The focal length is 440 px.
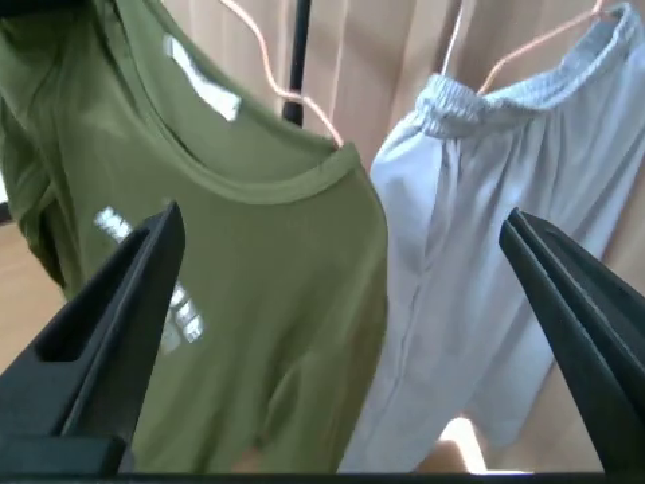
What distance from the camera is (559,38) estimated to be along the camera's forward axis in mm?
554

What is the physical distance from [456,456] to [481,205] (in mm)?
789

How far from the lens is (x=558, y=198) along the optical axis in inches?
19.04

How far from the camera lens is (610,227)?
2.020 feet

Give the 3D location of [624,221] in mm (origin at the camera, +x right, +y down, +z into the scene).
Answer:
(426, -29, 616)

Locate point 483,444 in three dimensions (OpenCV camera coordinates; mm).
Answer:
(367, 463, 993)

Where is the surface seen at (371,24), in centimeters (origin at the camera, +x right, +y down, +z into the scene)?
(7.7, -34.0, 68.1)

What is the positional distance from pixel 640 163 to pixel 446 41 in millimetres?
305

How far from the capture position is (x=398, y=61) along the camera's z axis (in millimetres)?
682

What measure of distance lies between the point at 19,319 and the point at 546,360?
137.2cm

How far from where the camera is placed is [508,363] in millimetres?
843

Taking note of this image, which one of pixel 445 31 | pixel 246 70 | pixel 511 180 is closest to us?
pixel 511 180

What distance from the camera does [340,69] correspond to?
0.754 meters

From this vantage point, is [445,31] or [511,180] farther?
[445,31]

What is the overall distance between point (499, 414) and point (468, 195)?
0.691 meters

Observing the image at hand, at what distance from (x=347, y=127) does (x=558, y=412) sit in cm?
67.5

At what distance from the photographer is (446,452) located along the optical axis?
100.9 centimetres

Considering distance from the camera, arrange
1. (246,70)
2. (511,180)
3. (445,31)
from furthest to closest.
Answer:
(246,70) → (445,31) → (511,180)

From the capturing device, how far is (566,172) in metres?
0.470

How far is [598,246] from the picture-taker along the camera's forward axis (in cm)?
63.0

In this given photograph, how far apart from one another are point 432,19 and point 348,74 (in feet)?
0.562

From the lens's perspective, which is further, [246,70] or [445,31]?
[246,70]
